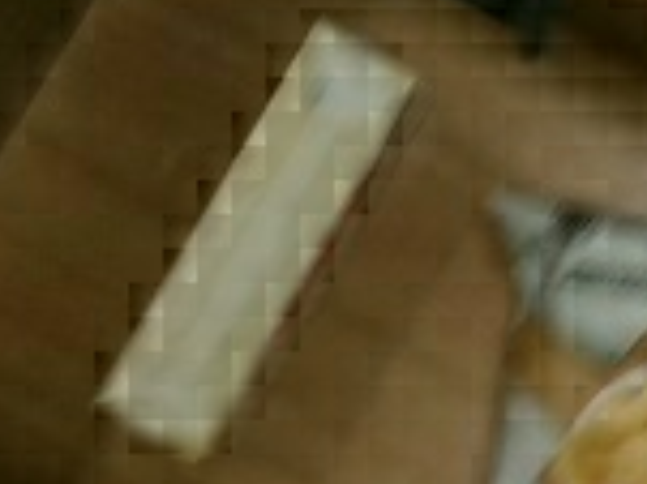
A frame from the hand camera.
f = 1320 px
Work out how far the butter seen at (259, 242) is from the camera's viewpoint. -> Its depth is about 35.3 cm.
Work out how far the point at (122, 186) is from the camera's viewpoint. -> Its depth is about 39.7 cm.
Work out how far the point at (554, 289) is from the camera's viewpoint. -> Its depth is about 33.5 cm.
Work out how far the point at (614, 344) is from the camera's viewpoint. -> Its depth is about 32.5 cm.
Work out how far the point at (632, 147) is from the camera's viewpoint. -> Its depth is about 36.7 cm.
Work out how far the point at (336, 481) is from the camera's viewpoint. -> Its depth is about 37.6 cm.
